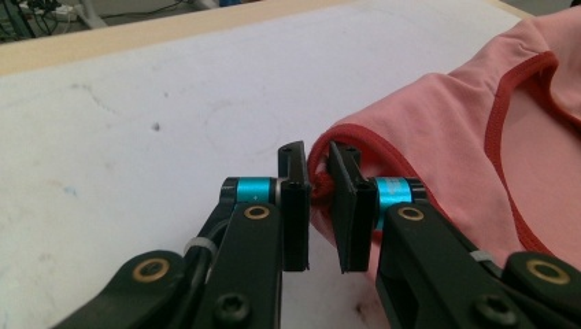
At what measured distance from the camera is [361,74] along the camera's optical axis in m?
0.264

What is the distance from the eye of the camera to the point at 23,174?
0.153 m

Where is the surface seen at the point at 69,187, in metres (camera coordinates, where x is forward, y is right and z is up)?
(0.153, -0.115, -0.012)

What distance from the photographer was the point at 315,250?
0.152 m

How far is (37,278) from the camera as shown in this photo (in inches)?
4.87

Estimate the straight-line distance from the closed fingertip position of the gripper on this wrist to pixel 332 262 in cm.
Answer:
5.5

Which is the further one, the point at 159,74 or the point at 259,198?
the point at 159,74

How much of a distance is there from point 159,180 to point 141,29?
0.176 m

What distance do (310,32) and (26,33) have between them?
1.438 metres

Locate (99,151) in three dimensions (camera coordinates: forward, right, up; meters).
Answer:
(0.170, -0.110, 0.008)

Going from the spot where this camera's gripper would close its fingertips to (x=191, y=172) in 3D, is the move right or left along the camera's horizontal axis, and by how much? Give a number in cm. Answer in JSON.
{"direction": "left", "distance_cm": 6.7}

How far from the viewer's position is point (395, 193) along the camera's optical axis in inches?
3.24

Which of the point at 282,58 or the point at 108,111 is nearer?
the point at 108,111

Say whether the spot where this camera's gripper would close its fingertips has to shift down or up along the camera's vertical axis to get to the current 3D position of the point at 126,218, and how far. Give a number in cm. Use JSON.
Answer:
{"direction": "down", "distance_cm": 1.9}

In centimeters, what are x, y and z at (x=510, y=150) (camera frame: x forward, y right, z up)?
(19.0, 14.1, 0.9)

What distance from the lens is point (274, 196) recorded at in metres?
0.086

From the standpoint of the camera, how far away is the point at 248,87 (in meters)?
0.229

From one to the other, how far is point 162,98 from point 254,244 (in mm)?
178

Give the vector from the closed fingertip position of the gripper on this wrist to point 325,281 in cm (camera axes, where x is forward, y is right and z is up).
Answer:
(2.8, 0.7, -4.8)

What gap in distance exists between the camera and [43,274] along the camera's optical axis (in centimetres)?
12.5

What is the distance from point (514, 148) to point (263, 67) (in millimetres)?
190

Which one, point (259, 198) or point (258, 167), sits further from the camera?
point (258, 167)

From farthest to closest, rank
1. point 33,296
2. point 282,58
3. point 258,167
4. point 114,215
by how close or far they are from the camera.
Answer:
1. point 282,58
2. point 258,167
3. point 114,215
4. point 33,296

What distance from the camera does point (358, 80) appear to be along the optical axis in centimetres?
25.8

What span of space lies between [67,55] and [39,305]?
0.185 m

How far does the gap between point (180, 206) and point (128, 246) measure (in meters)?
0.030

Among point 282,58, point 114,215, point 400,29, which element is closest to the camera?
point 114,215
